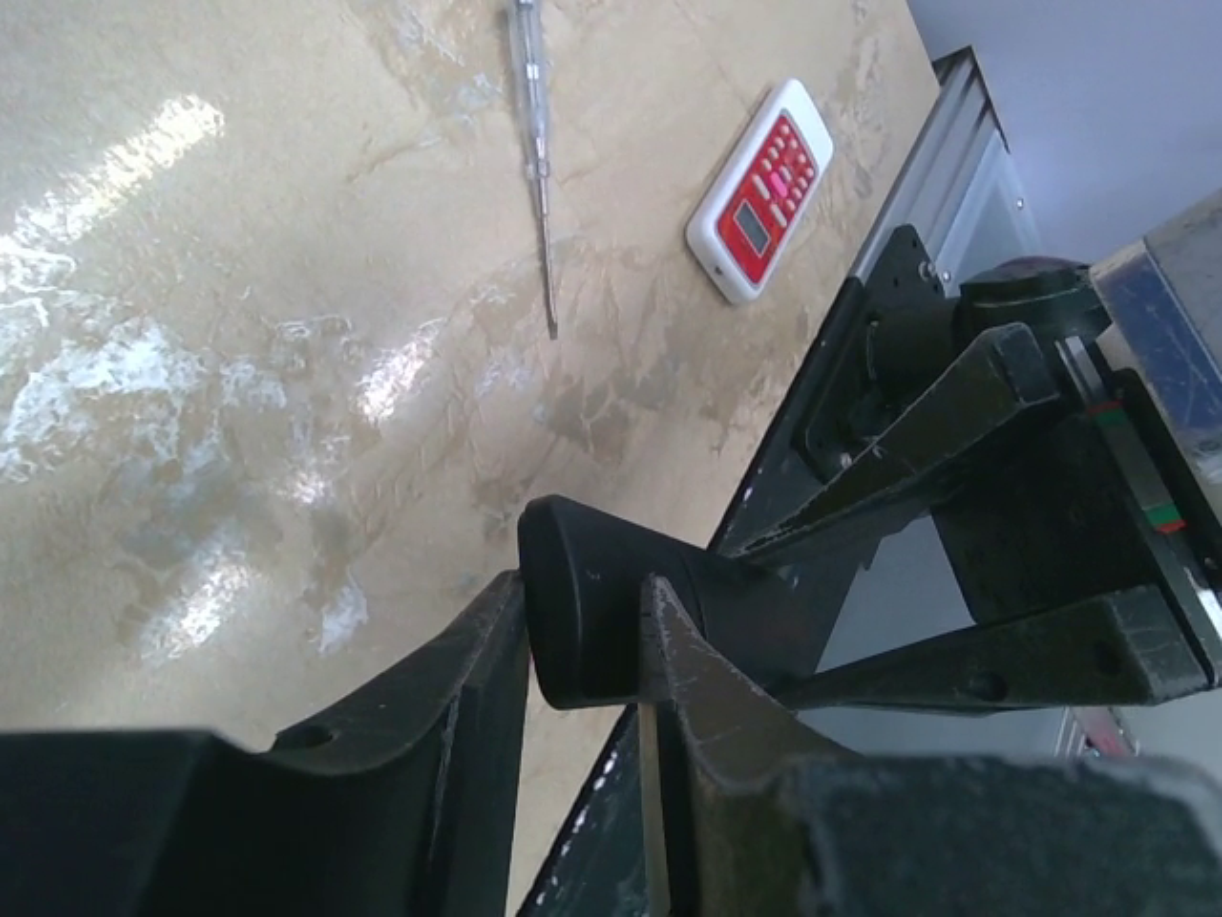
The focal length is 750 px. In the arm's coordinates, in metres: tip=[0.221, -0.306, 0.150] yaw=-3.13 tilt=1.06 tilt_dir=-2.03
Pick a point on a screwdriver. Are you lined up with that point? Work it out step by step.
Screwdriver: at (527, 56)
Going straight down, the gripper lands at: (582, 587)
Error right in the picture ≈ 0.070 m, after correcting for the viewing angle (in raw pixels, the point is left of the landing spot)
Error up in the picture ≈ 0.201 m
Picture right, in the arm's axes = (cos(yaw), sin(yaw)) = (cos(-3.13), sin(-3.13)) = (-1.000, -0.012)
Picture up, in the arm's axes = (-sin(yaw), cos(yaw)) = (0.012, -1.000)
Move = error right * picture right + error up * picture up = 0.070 * (-1.000, -0.012) + 0.201 * (0.012, -1.000) = (-0.068, -0.202) m
Target = tip + move = (0.221, -0.306) + (-0.068, -0.202) = (0.153, -0.508) m
Distance to move = sqrt((-0.068)^2 + (-0.202)^2) = 0.213 m
Lined up (within 0.02 m)? 0.213 >= 0.02, so no
